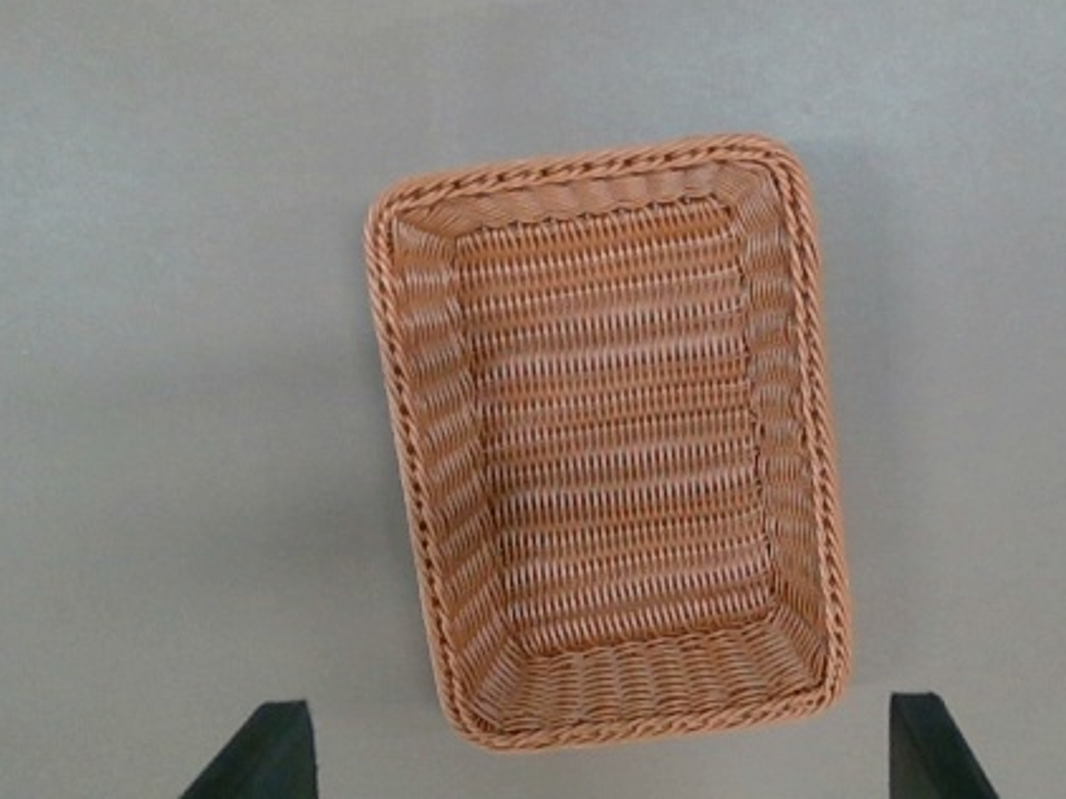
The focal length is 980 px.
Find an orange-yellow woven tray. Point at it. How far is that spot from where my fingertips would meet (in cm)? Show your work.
Where the fingertips would meet: pixel (603, 714), depth ~ 16.4 cm
Orange-yellow woven tray: pixel (597, 322), depth ~ 59.2 cm
Ahead = object depth - fingertip depth = 59.2 - 16.4 = 42.8 cm
Right of the fingertips ~ -3.2 cm
Down from the fingertips ~ -8.1 cm
Straight-line distance = sqrt(ahead**2 + right**2 + down**2) = sqrt(42.8**2 + (-3.2)**2 + (-8.1)**2) = 43.7 cm
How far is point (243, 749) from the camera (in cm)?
13.1
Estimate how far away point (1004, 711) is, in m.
0.632
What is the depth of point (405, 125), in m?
0.579
